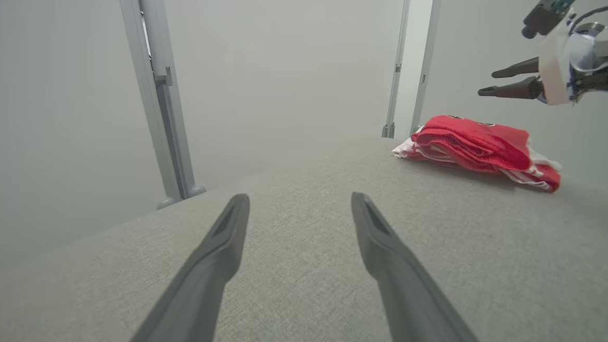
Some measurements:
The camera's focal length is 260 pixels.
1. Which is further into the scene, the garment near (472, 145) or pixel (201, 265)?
Comparing pixel (201, 265) and the garment near (472, 145), the more distant object is the garment near (472, 145).
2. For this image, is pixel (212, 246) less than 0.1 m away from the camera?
Yes.
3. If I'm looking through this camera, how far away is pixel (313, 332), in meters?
The distance from the camera to pixel (313, 332) is 0.135 m.
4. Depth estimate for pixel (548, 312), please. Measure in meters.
As far as I can tell, pixel (548, 312) is 0.150 m from the camera.
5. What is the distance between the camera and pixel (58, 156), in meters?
The distance between the lens and pixel (58, 156) is 0.394 m.
